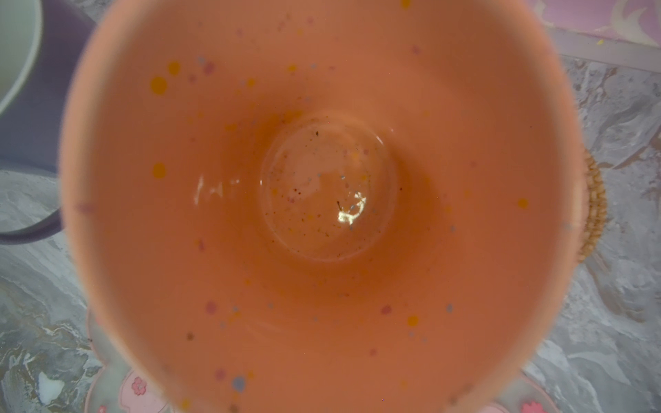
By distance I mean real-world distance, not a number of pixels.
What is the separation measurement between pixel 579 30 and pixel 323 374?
0.30 metres

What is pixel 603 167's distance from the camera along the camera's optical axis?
165 mm

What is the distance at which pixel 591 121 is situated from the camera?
169mm

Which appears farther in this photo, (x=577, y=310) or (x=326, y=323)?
(x=577, y=310)

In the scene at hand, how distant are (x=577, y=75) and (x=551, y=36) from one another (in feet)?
0.12

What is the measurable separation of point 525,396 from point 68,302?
1.082 feet

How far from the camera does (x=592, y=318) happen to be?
15.5 centimetres

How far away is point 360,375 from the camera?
65mm

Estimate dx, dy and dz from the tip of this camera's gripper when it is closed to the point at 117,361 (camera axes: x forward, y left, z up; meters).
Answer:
(0.072, 0.153, -0.058)

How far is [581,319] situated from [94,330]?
342 millimetres

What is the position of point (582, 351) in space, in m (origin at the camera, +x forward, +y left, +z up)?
(0.153, -0.165, -0.093)

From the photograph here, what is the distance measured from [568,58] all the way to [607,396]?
22.0 centimetres

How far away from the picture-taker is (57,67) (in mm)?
96

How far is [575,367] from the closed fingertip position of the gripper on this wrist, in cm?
17.8

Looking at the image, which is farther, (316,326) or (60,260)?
(60,260)

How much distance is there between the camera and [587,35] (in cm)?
18.4

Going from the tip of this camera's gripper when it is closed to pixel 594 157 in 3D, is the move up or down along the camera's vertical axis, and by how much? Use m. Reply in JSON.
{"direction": "up", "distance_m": 0.080}

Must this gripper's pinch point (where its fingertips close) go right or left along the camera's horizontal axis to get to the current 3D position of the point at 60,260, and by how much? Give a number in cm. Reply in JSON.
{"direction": "left", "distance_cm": 20.9}

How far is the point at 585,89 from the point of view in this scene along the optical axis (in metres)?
0.17

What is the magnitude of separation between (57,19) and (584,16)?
0.33 meters

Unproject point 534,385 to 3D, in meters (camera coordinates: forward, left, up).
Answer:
(0.152, -0.132, -0.114)

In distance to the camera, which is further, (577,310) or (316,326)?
(577,310)

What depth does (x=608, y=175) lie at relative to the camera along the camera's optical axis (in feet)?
0.54

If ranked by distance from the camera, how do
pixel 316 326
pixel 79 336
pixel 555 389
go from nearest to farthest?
pixel 316 326 → pixel 555 389 → pixel 79 336

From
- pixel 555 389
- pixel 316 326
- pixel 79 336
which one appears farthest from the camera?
pixel 79 336

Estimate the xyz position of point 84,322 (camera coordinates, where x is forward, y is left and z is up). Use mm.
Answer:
(173, 185, -85)

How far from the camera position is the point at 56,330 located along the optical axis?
0.570 feet
